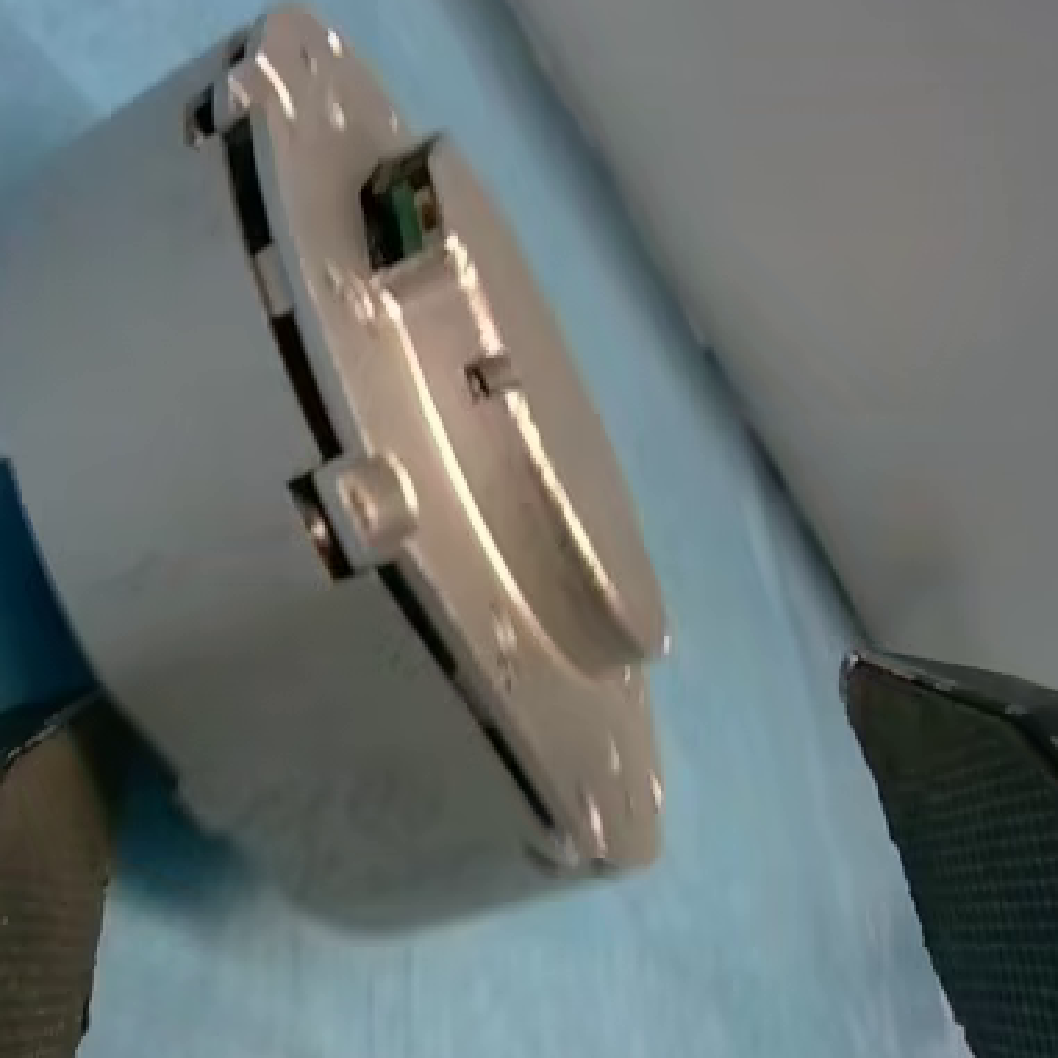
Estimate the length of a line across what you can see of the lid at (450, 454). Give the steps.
Actual span ≈ 8.3 cm
Edges: (255, 29), (637, 862)
Span in the image = sqrt((637 - 255)^2 + (862 - 29)^2) = 916 px
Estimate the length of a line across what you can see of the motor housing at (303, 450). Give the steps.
Actual span ≈ 8.0 cm
Edges: (142, 94), (509, 903)
Span in the image = sqrt((509 - 142)^2 + (903 - 94)^2) = 888 px
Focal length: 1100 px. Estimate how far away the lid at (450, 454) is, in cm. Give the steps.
Distance = focal length * actual span / span in the image = 1100 * 8.3 / 916 = 10.0 cm
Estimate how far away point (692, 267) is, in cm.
40.6
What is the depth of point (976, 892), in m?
0.082
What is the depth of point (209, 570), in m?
0.087
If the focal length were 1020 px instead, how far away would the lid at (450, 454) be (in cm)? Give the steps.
Distance = focal length * actual span / span in the image = 1020 * 8.3 / 916 = 9.2 cm
